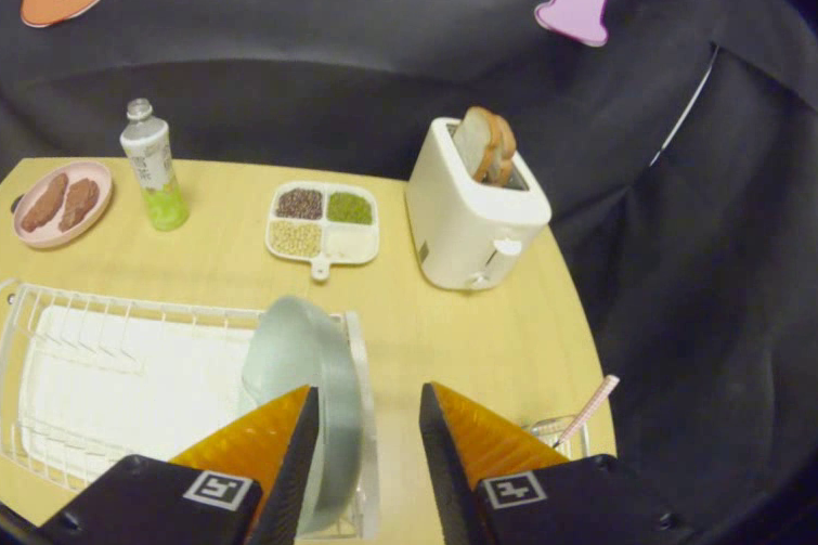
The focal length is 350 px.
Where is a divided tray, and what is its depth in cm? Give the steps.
Pixel: (322, 222)
Edge pixels: (266, 225), (381, 238)
Size in pixels = sqrt((381 - 266)^2 + (238 - 225)^2) = 116 px
True size: about 17.2 cm
Depth = focal length * true size / size in pixels = 350 * 17.2 / 116 = 51.9 cm
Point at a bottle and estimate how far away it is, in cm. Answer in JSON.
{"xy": [153, 165], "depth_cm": 36.4}
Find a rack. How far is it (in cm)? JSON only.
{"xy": [105, 375], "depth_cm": 29.4}
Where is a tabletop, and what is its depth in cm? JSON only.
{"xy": [452, 342], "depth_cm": 44.7}
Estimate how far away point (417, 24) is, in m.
0.435
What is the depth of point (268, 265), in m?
0.459
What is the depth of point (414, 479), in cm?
31.3
